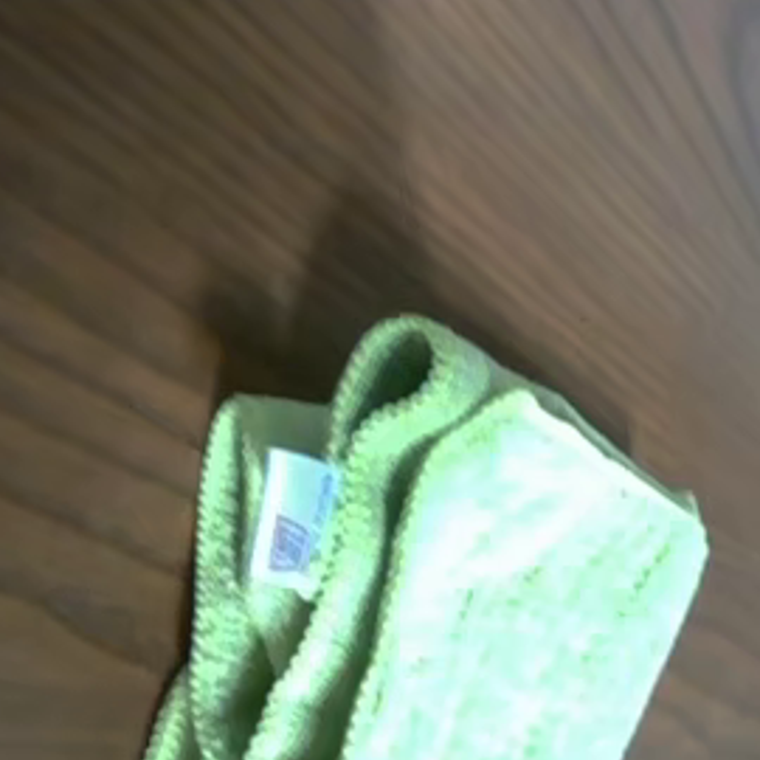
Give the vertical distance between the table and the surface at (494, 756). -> ~1.1 inches.
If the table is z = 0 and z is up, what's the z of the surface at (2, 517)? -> ~0.0 inches.
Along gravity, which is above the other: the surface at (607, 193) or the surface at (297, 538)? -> The surface at (297, 538).
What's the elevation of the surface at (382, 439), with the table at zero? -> ~1.4 inches.
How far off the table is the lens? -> ~6.1 inches.
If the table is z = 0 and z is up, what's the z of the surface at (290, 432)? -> ~0.7 inches.
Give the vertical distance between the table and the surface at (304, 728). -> ~1.3 inches.
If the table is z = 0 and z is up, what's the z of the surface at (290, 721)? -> ~1.3 inches.
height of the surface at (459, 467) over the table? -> ~1.6 inches.
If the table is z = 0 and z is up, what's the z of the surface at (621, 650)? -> ~1.5 inches.
